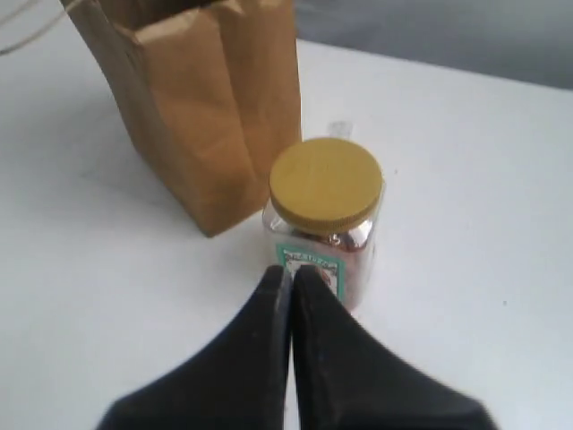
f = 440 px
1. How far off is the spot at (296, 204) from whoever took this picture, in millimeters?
347 mm.
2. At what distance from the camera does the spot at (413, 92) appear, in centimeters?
66.6 cm.
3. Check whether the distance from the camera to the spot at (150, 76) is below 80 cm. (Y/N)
Y.
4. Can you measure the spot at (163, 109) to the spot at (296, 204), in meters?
0.138 m.
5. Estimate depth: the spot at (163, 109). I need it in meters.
0.370 m.
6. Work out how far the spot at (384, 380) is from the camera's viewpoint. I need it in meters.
0.063 m.
